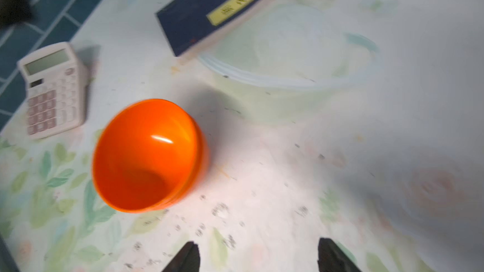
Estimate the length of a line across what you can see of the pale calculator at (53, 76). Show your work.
True size ~ 14.8 cm
Opposite edges: (49, 45), (61, 131)
Size in the image = sqrt((61 - 49)**2 + (131 - 45)**2) = 87 px
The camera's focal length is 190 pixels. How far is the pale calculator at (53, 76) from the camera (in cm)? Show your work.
Distance from the camera = focal length * true size / size in the image = 190 * 14.8 / 87 = 32.3 cm
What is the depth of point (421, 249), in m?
0.182
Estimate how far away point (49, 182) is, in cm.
31.7
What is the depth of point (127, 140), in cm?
22.7
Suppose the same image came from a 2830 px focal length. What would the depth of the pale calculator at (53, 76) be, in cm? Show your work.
Distance from the camera = focal length * true size / size in the image = 2830 * 14.8 / 87 = 481.4 cm
